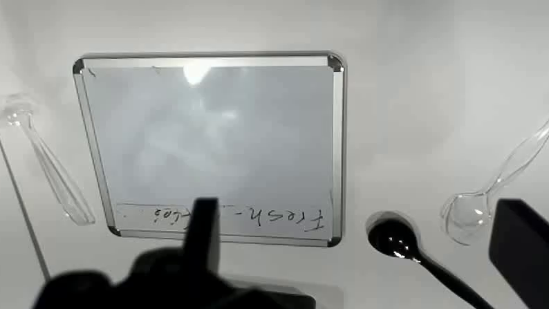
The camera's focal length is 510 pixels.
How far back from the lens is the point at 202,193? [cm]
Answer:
72.6 cm
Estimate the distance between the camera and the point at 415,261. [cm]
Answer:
73.2 cm
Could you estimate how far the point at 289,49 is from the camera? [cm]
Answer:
62.7 cm
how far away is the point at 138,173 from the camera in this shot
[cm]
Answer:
72.7 cm
